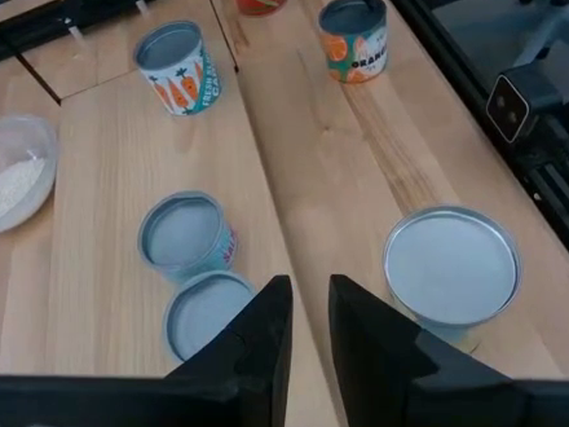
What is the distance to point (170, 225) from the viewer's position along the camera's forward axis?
0.30 m

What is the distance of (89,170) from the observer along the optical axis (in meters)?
0.39

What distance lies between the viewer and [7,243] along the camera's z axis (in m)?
0.43

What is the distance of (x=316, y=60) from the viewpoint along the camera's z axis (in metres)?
0.47

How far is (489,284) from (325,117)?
252 mm

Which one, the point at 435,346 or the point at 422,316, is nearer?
the point at 435,346

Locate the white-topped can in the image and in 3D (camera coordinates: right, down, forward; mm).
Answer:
[450, 265], at (88, 28, 225)

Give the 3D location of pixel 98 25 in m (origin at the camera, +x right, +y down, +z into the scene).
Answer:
(-0.277, -0.281, 0.613)

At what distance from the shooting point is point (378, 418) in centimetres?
7.0

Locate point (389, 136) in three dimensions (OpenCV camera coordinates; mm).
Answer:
(97, -71, 392)

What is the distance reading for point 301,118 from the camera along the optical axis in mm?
427

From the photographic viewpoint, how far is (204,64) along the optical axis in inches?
14.68

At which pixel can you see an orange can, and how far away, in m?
(353, 35), 0.386 m

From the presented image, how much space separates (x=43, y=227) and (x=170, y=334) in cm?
26.0

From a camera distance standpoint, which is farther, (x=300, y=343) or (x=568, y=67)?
(x=568, y=67)

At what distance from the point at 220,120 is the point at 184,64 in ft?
0.19

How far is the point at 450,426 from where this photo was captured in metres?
0.05

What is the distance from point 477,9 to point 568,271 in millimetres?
1615

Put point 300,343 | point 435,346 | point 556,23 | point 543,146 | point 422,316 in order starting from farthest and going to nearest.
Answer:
point 556,23, point 543,146, point 300,343, point 422,316, point 435,346
